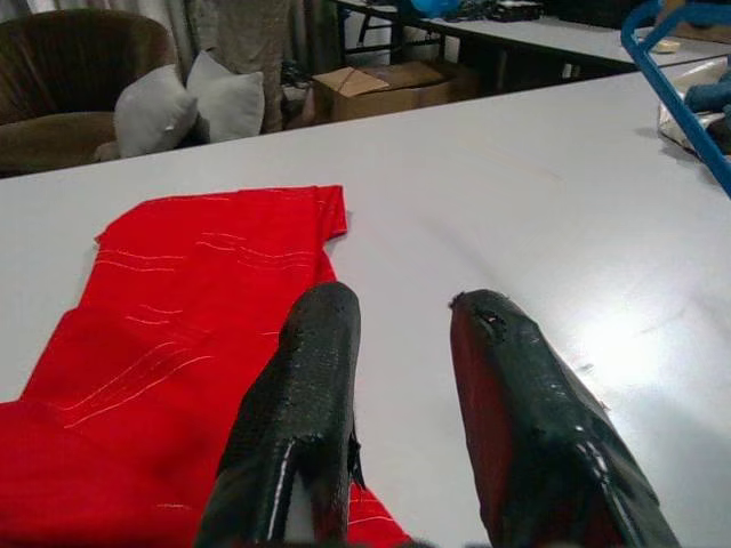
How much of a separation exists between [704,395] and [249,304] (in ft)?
0.886

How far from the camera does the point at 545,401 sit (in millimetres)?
63

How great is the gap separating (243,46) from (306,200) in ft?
3.392

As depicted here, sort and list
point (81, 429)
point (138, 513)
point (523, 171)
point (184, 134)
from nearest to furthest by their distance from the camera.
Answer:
point (138, 513) → point (81, 429) → point (523, 171) → point (184, 134)

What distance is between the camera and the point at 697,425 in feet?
0.784

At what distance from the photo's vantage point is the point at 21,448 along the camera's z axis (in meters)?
0.171

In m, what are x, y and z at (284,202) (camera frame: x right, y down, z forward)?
(-0.073, -0.062, 0.400)

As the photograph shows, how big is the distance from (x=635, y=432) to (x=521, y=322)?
20.5cm

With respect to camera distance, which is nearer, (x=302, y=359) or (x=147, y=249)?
(x=302, y=359)

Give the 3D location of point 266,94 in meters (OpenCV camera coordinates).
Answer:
(-0.269, -0.469, 1.203)

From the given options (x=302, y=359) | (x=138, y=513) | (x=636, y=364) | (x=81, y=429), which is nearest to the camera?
(x=302, y=359)

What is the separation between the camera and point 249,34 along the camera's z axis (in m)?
1.212

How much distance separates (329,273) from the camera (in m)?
0.345

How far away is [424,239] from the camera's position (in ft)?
1.285

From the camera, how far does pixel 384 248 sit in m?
0.381

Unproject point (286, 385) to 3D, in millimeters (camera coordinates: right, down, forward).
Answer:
(-12, 15, 65)

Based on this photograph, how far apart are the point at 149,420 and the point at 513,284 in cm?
24.9

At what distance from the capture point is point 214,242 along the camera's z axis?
0.365m

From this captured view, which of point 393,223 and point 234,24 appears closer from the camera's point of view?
point 393,223

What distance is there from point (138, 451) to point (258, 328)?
0.114m

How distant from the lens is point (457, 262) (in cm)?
36.3

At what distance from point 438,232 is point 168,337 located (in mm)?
227
